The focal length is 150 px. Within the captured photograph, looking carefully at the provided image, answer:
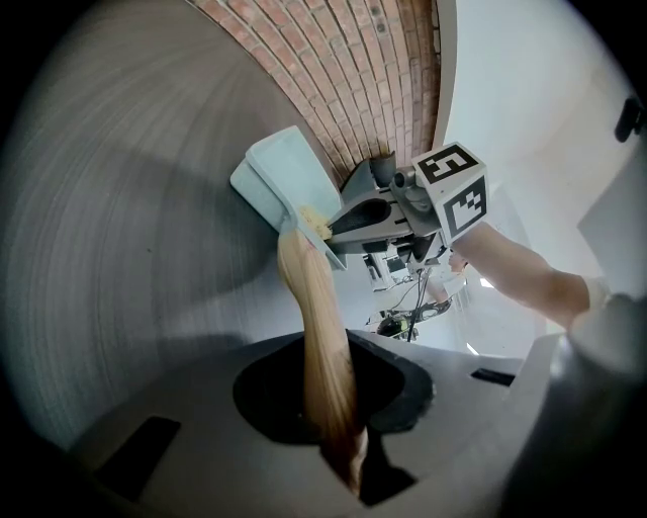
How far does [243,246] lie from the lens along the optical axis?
101 millimetres

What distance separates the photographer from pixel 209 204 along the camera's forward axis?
0.083 metres

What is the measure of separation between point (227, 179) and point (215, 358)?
125 mm

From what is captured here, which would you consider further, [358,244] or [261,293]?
[358,244]

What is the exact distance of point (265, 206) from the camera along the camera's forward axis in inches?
4.45

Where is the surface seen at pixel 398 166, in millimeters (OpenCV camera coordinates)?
(538, -676, 983)

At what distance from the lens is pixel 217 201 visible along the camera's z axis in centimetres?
9.0

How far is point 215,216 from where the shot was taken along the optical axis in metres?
0.086

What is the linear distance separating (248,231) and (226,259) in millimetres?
32

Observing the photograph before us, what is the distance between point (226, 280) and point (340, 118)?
2.687 feet

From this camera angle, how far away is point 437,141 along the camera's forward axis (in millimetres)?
671

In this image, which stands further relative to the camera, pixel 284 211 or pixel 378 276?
pixel 378 276

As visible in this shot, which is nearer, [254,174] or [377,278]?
[254,174]

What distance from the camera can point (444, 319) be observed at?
3.131m

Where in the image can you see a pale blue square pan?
(287,182)

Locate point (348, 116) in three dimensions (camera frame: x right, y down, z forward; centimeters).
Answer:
(9.9, -65.1, 55.9)

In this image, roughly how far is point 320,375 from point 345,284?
214mm

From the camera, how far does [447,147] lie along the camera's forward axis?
122mm
